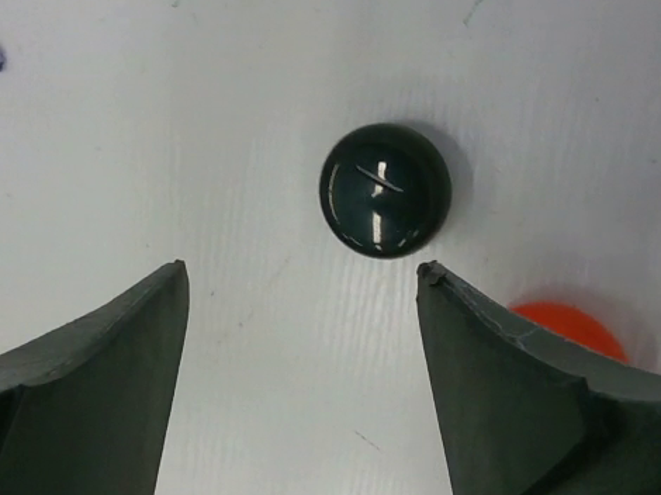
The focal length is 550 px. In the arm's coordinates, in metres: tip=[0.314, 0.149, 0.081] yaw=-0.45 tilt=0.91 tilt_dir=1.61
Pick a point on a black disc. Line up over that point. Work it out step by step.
Black disc: pixel (383, 190)
Going straight down, the gripper lands at: (381, 243)
Gap right in the picture: about 0.001 m
Gap up in the picture: about 0.019 m
Picture right, in the arm's axes = (cos(yaw), sin(yaw)) = (cos(-0.45), sin(-0.45)) = (0.900, -0.435)
Picture up, in the arm's axes = (-sin(yaw), cos(yaw)) = (0.435, 0.900)
Move = gap right * picture right + gap up * picture up = 0.001 * (0.900, -0.435) + 0.019 * (0.435, 0.900) = (0.009, 0.017) m
New position = tip + move = (0.314, 0.149) + (0.009, 0.017) = (0.323, 0.166) m
Length of the move = sqrt(0.009^2 + 0.017^2) = 0.019 m
Lined up before the move (within 0.02 m)? 0.019 < 0.02, so yes
